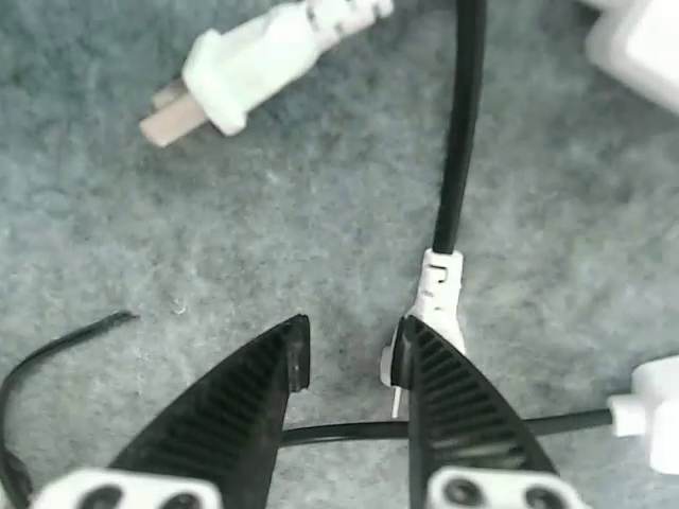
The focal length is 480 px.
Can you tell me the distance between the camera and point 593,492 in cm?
17.0

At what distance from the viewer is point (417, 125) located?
116mm

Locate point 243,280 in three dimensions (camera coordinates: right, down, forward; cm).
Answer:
(-3.0, 0.7, 13.5)

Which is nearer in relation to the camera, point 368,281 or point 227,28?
point 227,28

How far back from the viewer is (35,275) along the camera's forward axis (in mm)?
135

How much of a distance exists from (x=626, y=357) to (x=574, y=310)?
2.5 cm

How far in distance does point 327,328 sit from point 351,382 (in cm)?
2.1

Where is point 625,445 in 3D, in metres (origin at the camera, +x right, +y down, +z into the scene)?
(0.092, 0.064, 0.160)

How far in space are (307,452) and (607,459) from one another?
10.2 cm

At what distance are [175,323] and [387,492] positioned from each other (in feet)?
0.32

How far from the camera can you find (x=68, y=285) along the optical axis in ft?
0.45

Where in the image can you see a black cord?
(462, 127)

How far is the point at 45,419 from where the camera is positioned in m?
0.16

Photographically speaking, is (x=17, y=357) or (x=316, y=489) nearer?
(x=17, y=357)

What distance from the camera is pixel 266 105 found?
0.12 meters

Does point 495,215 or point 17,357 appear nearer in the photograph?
point 495,215

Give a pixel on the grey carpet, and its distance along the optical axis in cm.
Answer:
(266,234), 12.9 cm

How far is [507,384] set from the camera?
14.9 centimetres

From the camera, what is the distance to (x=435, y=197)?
0.406 ft
